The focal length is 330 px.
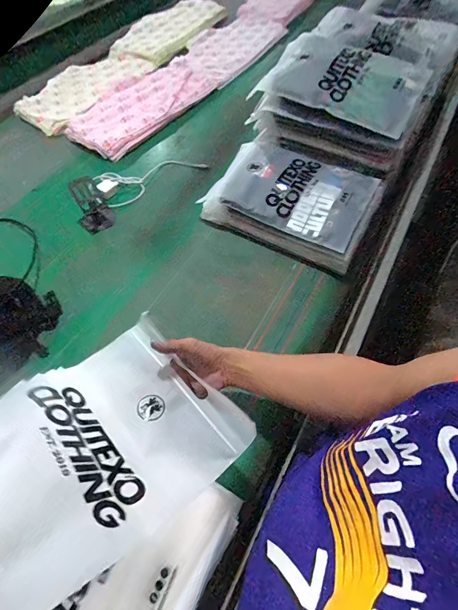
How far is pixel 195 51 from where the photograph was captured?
1.18 metres

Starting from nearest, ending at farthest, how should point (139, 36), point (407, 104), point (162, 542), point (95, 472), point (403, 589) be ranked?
1. point (403, 589)
2. point (95, 472)
3. point (162, 542)
4. point (407, 104)
5. point (139, 36)

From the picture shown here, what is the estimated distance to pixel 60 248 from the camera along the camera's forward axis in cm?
76.6

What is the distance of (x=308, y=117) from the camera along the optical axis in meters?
0.73

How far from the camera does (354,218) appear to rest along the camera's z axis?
2.210ft

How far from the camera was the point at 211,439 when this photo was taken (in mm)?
433

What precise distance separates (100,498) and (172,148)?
890mm

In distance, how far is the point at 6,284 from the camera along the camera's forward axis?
2.135 feet

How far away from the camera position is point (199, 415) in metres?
0.45

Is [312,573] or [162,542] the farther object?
[162,542]

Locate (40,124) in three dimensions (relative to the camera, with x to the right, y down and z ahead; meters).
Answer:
(-0.587, -0.562, 1.001)

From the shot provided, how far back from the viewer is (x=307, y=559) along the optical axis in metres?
0.33

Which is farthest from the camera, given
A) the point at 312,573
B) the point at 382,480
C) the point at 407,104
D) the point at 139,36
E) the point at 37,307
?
the point at 139,36

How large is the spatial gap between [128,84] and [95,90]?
0.13 m

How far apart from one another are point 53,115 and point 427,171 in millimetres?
1085

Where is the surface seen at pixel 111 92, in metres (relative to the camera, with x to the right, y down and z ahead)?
(-0.378, -0.685, 1.039)

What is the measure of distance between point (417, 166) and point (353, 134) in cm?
14.7

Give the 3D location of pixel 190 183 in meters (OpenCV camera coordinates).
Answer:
(-0.100, -0.318, 0.849)

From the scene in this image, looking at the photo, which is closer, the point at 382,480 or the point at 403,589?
the point at 403,589

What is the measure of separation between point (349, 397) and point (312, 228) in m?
0.37

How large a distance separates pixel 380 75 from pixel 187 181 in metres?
0.48

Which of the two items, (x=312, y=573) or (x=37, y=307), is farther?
(x=37, y=307)

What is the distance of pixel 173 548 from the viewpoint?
0.43 metres
